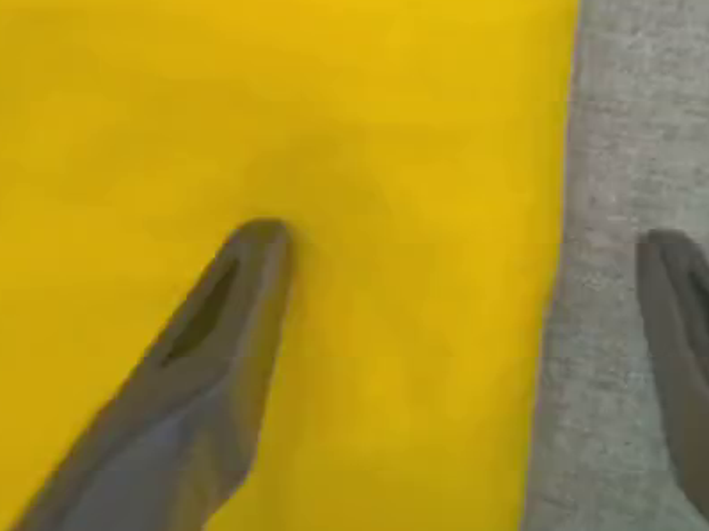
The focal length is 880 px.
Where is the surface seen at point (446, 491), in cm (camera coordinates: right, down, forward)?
(1.2, 2.7, 10.9)

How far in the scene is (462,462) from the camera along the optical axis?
0.355ft

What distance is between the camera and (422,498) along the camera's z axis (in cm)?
11.1

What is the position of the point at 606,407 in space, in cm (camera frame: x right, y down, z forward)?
(3.2, 1.8, 11.0)

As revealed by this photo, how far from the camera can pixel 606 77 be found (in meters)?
0.11

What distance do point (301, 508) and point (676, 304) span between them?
5.3 centimetres

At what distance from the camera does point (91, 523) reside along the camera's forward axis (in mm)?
70

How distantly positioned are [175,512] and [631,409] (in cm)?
5.9

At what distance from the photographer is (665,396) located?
0.296 ft

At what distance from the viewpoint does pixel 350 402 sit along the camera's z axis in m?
0.11

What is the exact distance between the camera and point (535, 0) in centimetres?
10.1

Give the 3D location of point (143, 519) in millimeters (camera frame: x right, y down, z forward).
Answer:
(-16, 19, 72)

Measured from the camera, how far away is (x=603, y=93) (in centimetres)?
11.0

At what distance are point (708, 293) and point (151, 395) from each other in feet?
0.19

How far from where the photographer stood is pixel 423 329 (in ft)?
0.34

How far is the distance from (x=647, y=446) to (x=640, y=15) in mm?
55
